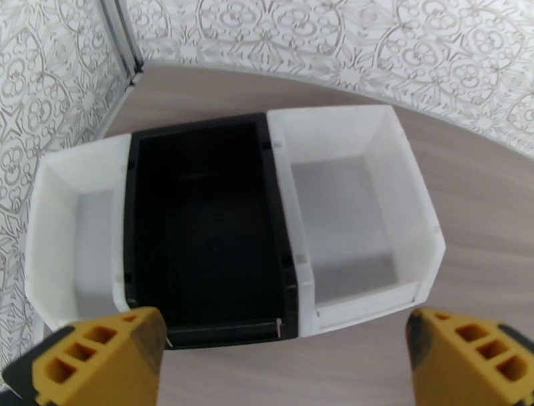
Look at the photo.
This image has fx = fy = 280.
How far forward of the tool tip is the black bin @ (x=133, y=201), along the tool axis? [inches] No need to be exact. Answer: 4 inches in the pointing direction.
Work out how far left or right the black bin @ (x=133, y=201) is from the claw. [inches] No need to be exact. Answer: 4 inches to the left.
